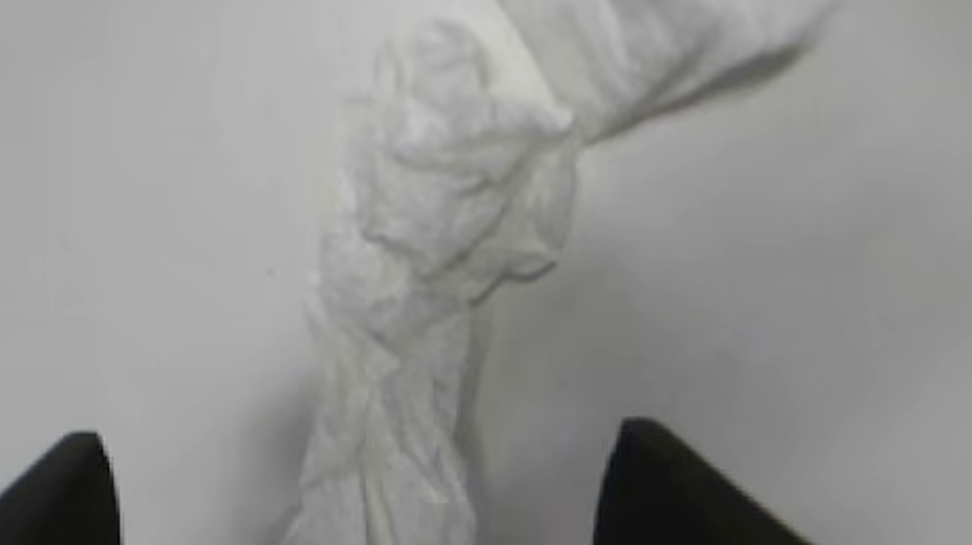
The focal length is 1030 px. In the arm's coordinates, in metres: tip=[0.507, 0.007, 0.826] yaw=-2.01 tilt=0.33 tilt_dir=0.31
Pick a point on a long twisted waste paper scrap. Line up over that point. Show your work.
Long twisted waste paper scrap: pixel (417, 398)
Going straight down, the gripper lands at: (410, 421)
Error right in the image ≈ 0.001 m
Error up in the image ≈ 0.004 m
Image right, in the arm's axes = (cos(yaw), sin(yaw)) = (cos(-2.01), sin(-2.01)) = (-0.425, -0.905)
Image up, in the arm's axes = (-sin(yaw), cos(yaw)) = (0.905, -0.425)
Move = error right × image right + error up × image up = 0.001 × (-0.425, -0.905) + 0.004 × (0.905, -0.425) = (0.003, -0.003) m
Target = tip + move = (0.507, 0.007) + (0.003, -0.003) = (0.510, 0.004) m
Distance to move = √(0.003² + (-0.003)²) = 0.004 m
Already lined up (within 0.02 m)? 0.004 < 0.02, so yes
